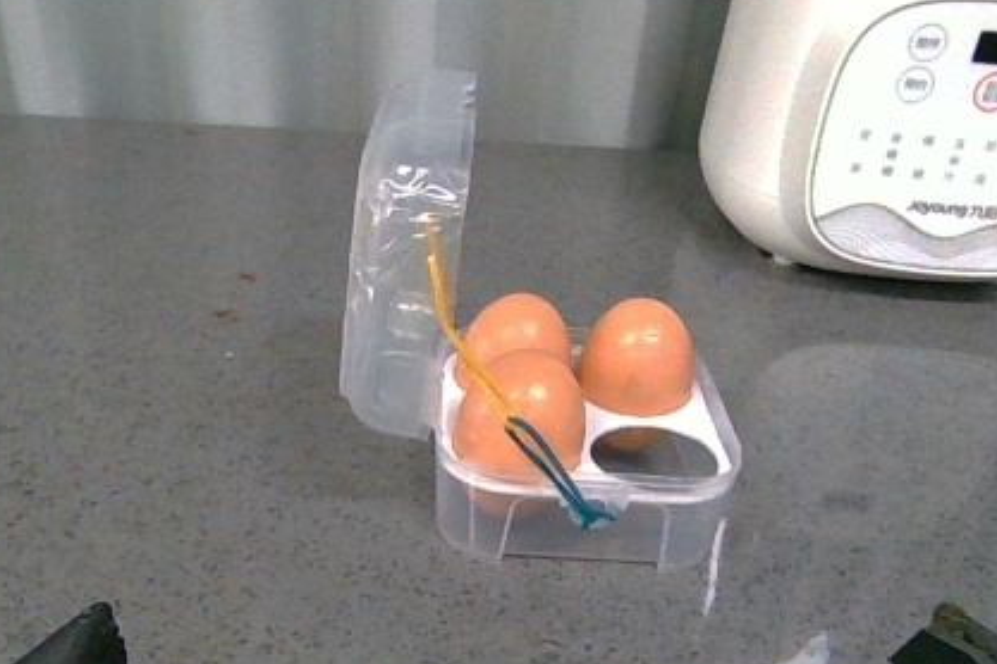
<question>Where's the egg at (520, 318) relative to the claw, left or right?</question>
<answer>right</answer>
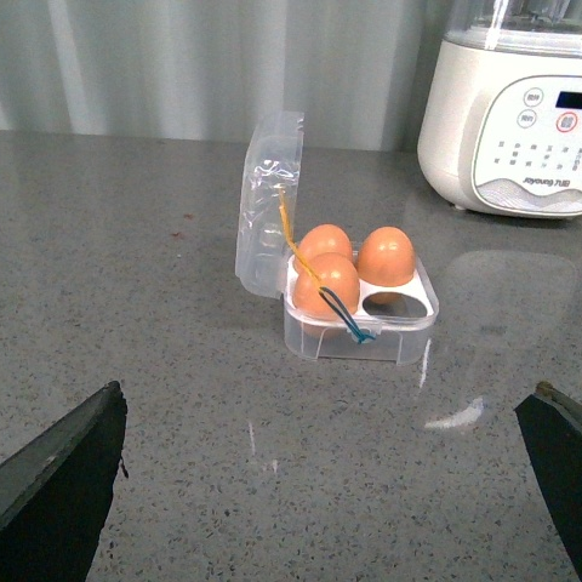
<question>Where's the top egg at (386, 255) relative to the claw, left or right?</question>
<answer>right</answer>
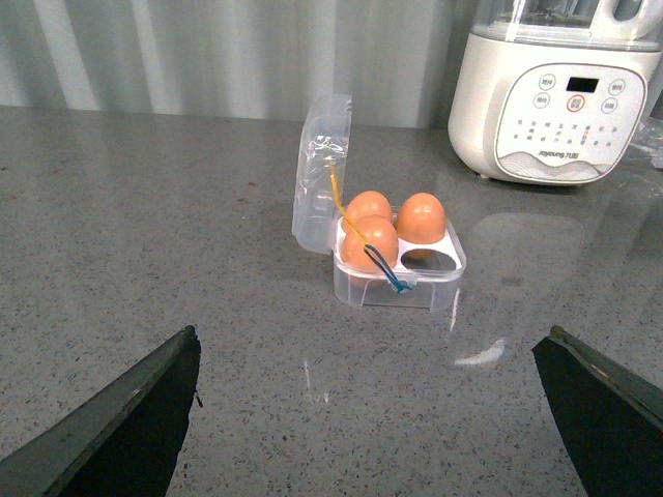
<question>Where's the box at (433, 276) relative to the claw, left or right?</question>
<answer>right</answer>
